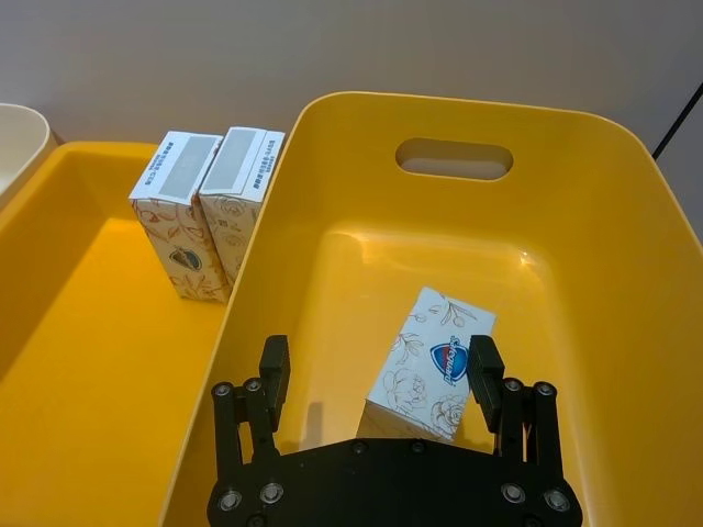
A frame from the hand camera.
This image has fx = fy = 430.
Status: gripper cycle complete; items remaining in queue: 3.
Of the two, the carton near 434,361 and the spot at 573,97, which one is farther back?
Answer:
The spot at 573,97
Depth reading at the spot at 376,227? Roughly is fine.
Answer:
35 cm
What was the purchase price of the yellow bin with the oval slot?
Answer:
The photo cannot show that.
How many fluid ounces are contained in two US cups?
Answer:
Two US cups contain 16 US fluid ounces.
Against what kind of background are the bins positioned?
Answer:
The bins are positioned in front of a plain grey surface.
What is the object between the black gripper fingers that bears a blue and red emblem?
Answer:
It is a small box decorated with line drawings of flowers.
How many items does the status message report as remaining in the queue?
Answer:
3 items
